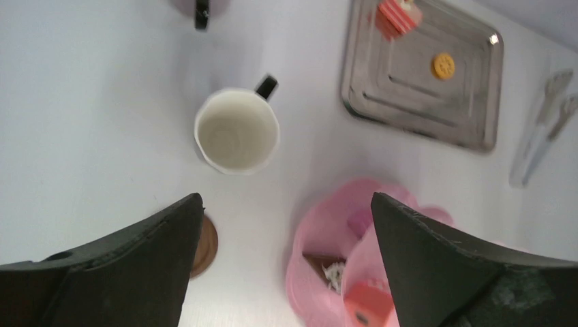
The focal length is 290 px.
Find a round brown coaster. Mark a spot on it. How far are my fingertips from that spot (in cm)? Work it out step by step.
Where the fingertips would meet: pixel (287, 199), depth: about 14.9 cm
Round brown coaster: pixel (205, 253), depth: about 37.1 cm
Ahead = object depth - fingertip depth = 37.1 - 14.9 = 22.2 cm
Right of the fingertips: about -10.6 cm
Down from the fingertips: about 9.6 cm
Straight-line distance = sqrt(ahead^2 + right^2 + down^2) = sqrt(22.2^2 + (-10.6)^2 + 9.6^2) = 26.4 cm
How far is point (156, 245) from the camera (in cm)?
9.6
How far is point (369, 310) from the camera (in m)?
0.303
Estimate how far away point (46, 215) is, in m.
0.318
